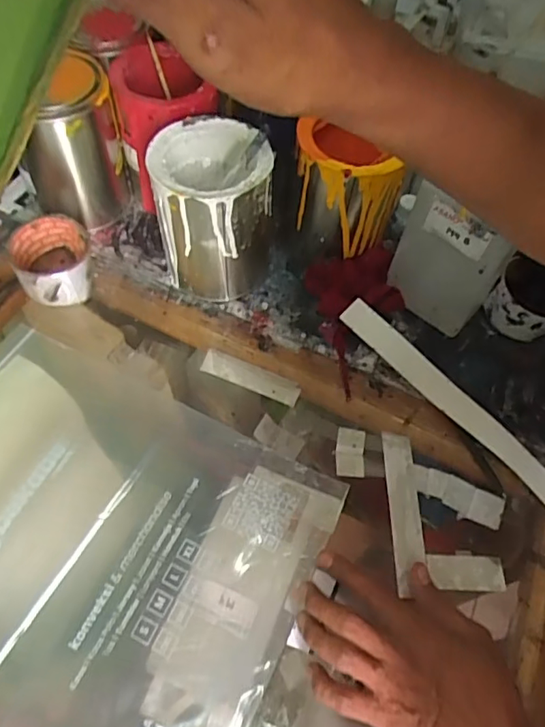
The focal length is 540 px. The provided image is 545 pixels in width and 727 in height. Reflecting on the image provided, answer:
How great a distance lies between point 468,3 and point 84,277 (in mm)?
480

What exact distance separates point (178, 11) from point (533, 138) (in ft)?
0.533

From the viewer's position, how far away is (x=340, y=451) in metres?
0.496

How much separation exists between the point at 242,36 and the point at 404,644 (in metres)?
0.376

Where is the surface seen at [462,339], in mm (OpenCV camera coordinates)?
(199, -25, 563)

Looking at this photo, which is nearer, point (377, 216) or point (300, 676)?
point (300, 676)

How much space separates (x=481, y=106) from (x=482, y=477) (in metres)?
0.350

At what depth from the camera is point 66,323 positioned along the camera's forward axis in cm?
61.7

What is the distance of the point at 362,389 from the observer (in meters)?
0.521

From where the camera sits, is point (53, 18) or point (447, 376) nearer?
point (53, 18)

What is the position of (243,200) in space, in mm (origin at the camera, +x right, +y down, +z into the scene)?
(-25, -140, 459)

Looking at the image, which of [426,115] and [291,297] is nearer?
[426,115]

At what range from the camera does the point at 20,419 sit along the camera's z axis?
50.1cm

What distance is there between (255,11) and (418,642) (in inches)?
15.17

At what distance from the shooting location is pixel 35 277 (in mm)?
514

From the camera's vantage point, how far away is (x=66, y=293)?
0.534 m

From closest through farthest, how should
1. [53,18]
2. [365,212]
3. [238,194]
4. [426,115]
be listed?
[426,115] < [53,18] < [238,194] < [365,212]

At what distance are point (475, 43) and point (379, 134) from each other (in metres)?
0.366

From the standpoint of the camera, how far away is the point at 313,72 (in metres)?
0.202

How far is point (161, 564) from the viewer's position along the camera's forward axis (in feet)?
1.408

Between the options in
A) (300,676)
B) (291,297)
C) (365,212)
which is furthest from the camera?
(291,297)

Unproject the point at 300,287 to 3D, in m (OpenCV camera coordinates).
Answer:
(0.029, -0.079, 0.555)

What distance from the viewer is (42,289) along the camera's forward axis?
1.719 feet
